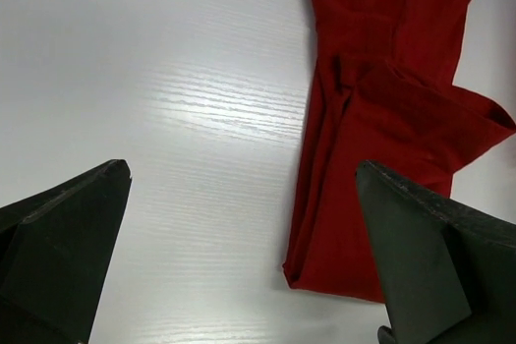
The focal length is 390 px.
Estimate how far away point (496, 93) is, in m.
0.472
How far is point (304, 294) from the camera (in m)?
0.347
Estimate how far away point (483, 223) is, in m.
0.083
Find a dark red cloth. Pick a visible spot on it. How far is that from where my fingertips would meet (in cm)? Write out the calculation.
Where the fingertips would meet: at (241, 167), depth ≈ 14.9 cm
Dark red cloth: at (385, 105), depth ≈ 35.3 cm
Ahead = object depth - fingertip depth = 35.3 - 14.9 = 20.4 cm
Right of the fingertips ≈ 12.5 cm
Down from the fingertips ≈ -3.4 cm
Straight-line distance = √(ahead² + right² + down²) = √(20.4² + 12.5² + (-3.4)²) = 24.2 cm
